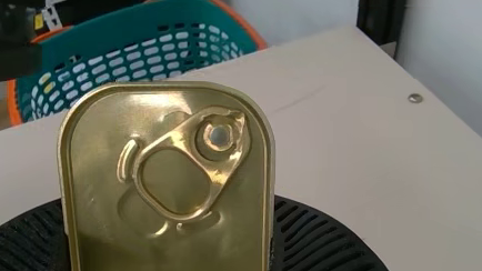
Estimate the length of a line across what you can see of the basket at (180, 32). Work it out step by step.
True size ≈ 37.6 cm
Edges: (8, 85), (236, 14)
Size in the image = √((236 − 8)² + (85 − 14)²) = 239 px
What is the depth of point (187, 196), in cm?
10.2
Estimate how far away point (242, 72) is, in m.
0.536
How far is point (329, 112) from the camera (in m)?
0.467
